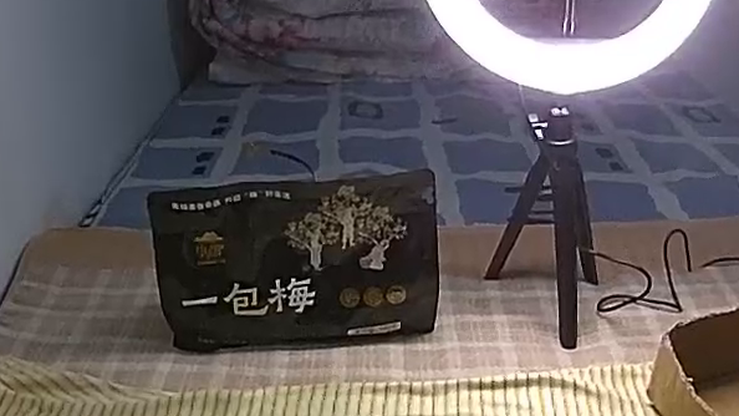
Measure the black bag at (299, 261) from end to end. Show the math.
Actual size ≈ 24.1 cm
Edge pixels: (154, 272), (438, 251)
Apparent size = √((438 - 154)² + (272 - 251)²) = 285 px
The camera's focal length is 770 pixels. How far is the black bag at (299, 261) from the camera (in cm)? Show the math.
Depth = focal length × actual size / apparent size = 770 × 24.1 / 285 = 65.1 cm
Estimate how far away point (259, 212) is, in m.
0.629
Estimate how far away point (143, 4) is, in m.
1.209
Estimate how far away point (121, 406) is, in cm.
58.7
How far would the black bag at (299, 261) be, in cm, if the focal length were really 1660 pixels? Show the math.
Depth = focal length × actual size / apparent size = 1660 × 24.1 / 285 = 140.4 cm
